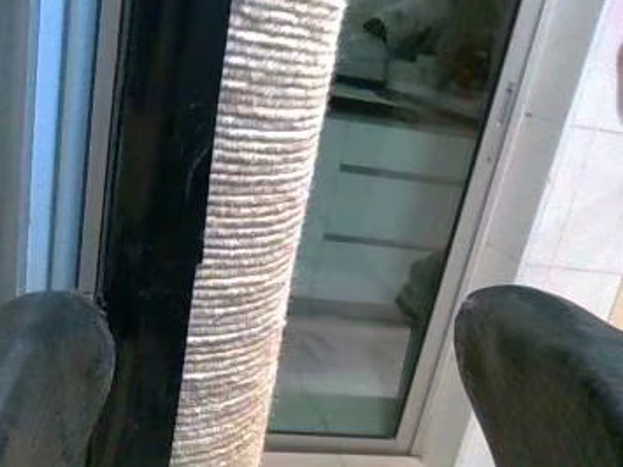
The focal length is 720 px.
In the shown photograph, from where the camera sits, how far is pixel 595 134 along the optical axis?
1.11 metres

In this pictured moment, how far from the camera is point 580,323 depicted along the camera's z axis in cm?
8.2

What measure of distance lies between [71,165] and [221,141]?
2.1 centimetres

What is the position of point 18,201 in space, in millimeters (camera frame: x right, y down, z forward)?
(-43, -5, 101)

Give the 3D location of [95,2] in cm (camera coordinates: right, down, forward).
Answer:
(-2.7, -2.9, 8.7)

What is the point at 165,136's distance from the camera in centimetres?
9.2

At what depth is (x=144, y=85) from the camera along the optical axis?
8.9cm

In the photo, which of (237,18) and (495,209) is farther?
(495,209)

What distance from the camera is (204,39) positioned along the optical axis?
3.50 inches

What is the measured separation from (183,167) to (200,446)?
4.6 centimetres

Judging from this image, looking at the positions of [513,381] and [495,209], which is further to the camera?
[495,209]

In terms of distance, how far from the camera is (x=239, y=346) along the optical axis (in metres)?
0.11

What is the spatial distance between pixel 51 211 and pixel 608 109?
1.11 meters

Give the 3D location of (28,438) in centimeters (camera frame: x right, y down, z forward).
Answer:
(-2.7, 2.0, 6.6)

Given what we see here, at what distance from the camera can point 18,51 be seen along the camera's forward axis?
9.4 centimetres

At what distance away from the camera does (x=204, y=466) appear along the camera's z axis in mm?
113

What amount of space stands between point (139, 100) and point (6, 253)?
0.03m

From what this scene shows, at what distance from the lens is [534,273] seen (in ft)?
3.83

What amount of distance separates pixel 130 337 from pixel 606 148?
1.13 m
